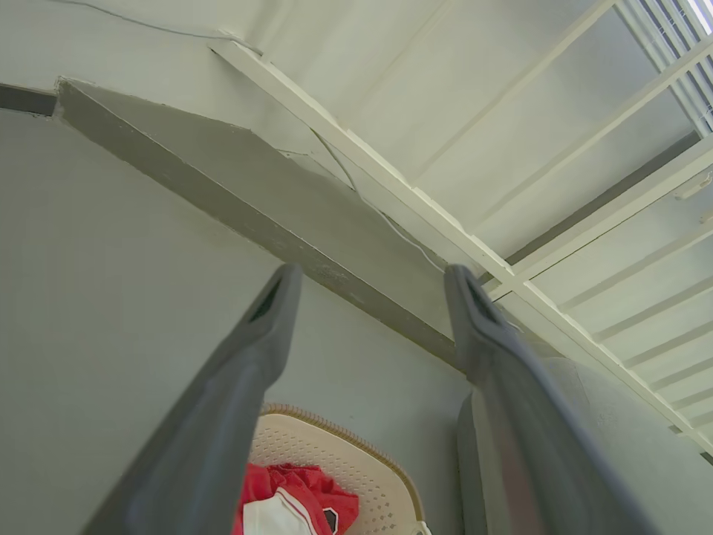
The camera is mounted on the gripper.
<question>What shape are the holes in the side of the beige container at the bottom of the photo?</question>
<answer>The holes are small and round.</answer>
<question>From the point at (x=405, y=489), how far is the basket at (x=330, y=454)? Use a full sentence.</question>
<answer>The direct distance between the point at (x=405, y=489) and the basket at (x=330, y=454) works out to 4.2 inches.</answer>
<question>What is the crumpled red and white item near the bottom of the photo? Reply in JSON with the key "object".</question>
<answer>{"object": "cloth"}</answer>
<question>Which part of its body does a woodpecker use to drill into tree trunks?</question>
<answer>A woodpecker uses its beak to drill into tree trunks.</answer>
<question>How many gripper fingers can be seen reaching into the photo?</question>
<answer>Two fingers</answer>
